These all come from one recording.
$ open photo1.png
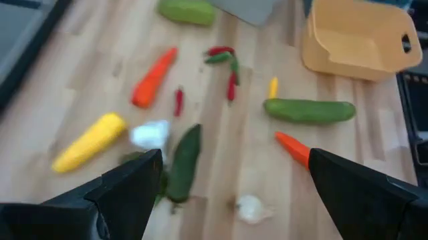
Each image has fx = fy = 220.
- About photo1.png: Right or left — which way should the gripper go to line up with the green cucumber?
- Right
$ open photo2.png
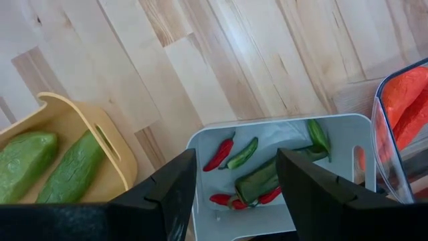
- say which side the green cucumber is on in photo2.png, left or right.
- Left
